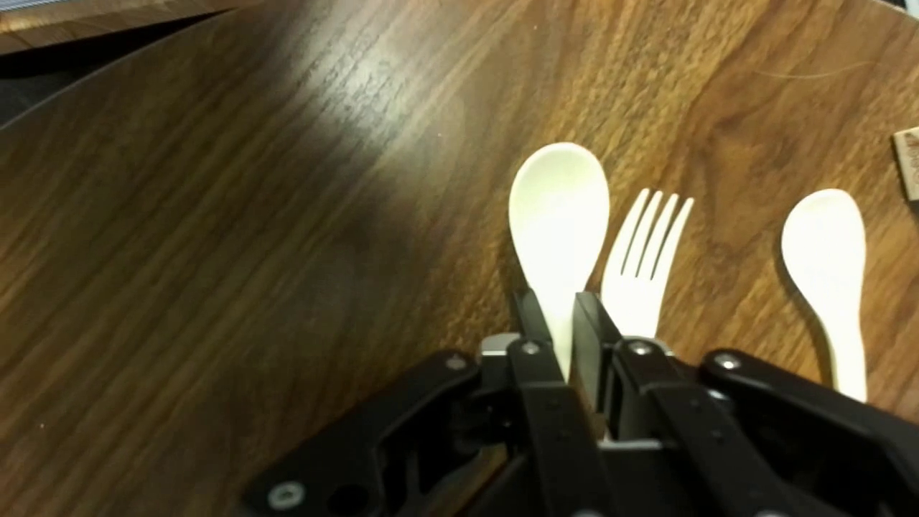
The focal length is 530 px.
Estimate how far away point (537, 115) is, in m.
0.200
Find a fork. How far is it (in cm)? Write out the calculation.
Pixel: (633, 309)
Edges: (610, 253), (670, 270)
Apparent span = sqrt((670 - 610)**2 + (270 - 253)**2) = 62 px
True span ~ 2.5 cm
Depth = focal length * true span / apparent span = 530 * 2.5 / 62 = 21.4 cm
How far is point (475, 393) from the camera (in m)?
0.118
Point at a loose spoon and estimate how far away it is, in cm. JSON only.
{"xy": [826, 247], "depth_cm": 21.8}
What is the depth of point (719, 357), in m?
0.122
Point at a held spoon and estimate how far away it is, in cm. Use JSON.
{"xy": [558, 207], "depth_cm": 18.5}
